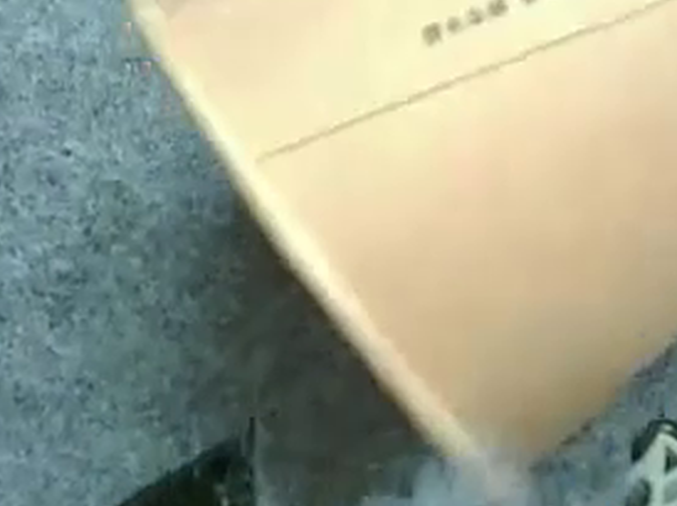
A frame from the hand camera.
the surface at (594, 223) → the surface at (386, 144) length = 0.021 metres
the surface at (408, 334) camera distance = 0.105 metres
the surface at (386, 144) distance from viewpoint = 0.102 metres
